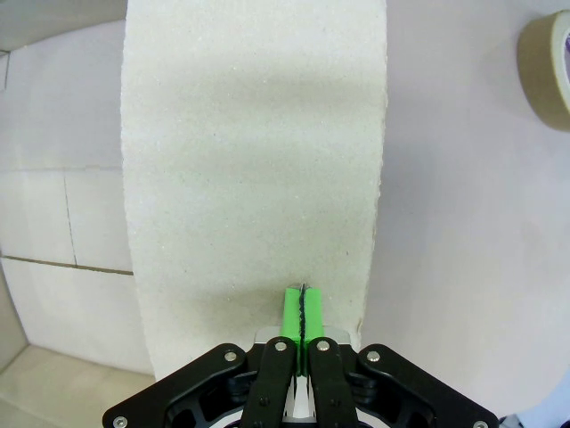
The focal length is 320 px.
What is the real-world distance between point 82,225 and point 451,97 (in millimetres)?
334

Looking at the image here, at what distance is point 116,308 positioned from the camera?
0.276m

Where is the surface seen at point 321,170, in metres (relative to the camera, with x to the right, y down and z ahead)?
(0.014, -0.021, 0.130)

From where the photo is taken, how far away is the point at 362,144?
12.6 cm

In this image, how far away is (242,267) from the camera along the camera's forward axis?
0.142 m

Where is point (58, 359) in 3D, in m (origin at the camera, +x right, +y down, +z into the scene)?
(-0.271, 0.163, 0.290)

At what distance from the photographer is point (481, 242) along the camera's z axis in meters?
0.252

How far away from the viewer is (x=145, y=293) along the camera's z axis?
0.487ft

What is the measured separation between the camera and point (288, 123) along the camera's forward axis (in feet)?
0.409

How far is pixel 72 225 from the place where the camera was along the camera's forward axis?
25.4cm

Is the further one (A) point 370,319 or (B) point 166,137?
(A) point 370,319

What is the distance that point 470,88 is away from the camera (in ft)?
0.711

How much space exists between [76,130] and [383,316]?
1.042 ft

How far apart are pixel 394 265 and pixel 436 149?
0.332 feet

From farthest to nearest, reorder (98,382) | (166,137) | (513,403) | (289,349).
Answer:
1. (513,403)
2. (98,382)
3. (166,137)
4. (289,349)

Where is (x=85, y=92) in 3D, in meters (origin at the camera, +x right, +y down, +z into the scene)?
(-0.171, -0.111, 0.221)

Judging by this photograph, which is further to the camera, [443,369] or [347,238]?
[443,369]

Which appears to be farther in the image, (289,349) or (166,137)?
(166,137)

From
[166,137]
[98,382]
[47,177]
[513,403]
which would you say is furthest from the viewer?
[513,403]

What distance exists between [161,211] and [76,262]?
201mm

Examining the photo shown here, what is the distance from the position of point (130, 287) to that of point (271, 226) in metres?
0.199

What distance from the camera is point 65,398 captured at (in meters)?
0.240

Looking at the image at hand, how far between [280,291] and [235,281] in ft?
0.069
